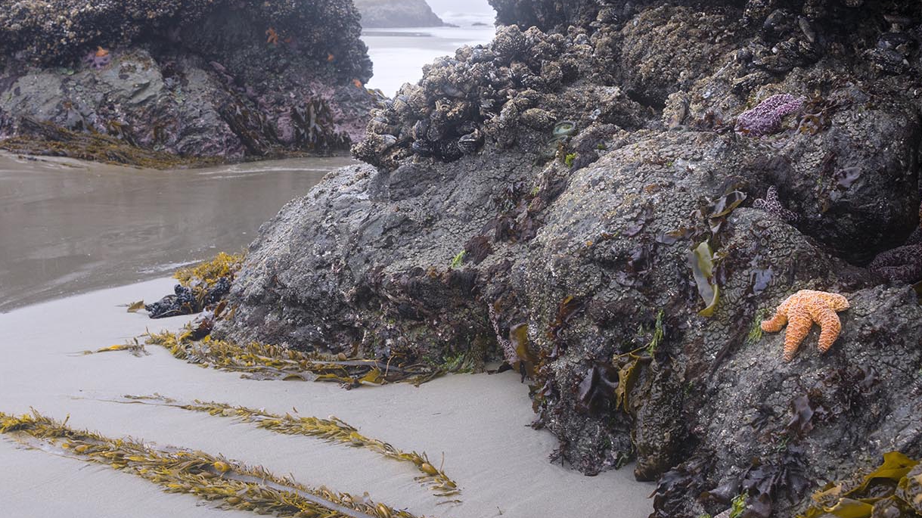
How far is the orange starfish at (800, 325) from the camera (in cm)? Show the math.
Endpoints: (782, 355), (849, 305)
Real size ≈ 23.5 cm
Size in pixels = √((849 - 782)² + (355 - 305)²) = 84 px
Focal length ≈ 930 px
Depth = focal length × real size / size in pixels = 930 × 23.5 / 84 = 260.2 cm
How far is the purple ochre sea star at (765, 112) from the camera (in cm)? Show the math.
Endpoints: (741, 132), (802, 96)
Real size ≈ 25.4 cm
Size in pixels = √((802 - 741)² + (132 - 96)²) = 71 px
Depth = focal length × real size / size in pixels = 930 × 25.4 / 71 = 332.7 cm
